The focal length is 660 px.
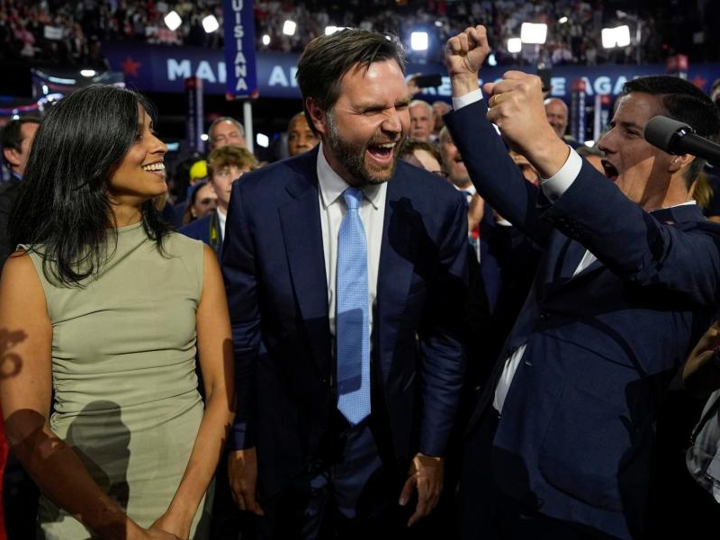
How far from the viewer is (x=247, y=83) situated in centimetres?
595

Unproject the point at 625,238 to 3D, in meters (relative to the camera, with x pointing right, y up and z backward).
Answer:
(0.50, 0.06, -1.27)

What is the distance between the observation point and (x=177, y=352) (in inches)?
64.5

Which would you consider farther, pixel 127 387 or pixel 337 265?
pixel 337 265

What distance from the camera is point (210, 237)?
3274 mm

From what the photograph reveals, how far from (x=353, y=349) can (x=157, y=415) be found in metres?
0.55

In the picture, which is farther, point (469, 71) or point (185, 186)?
point (185, 186)

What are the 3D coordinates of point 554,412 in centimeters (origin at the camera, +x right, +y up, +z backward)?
(45, -33, -155)

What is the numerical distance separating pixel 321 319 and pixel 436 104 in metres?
5.59

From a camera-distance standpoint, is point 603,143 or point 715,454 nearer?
point 715,454

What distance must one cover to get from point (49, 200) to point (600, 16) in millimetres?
22541

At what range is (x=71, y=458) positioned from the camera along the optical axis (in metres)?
1.47

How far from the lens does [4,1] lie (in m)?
13.6

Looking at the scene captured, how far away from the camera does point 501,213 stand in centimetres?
171

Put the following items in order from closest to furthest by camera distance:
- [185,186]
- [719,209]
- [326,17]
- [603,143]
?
[603,143]
[719,209]
[185,186]
[326,17]

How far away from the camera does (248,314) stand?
74.7 inches

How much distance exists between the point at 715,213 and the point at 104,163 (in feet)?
10.3

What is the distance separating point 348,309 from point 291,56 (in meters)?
15.9

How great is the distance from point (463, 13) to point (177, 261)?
21.7m

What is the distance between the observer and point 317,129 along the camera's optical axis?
6.33 feet

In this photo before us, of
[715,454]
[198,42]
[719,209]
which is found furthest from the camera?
[198,42]

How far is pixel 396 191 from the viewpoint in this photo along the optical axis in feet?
6.30

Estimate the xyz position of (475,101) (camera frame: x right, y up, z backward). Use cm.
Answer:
(27, 39, -155)
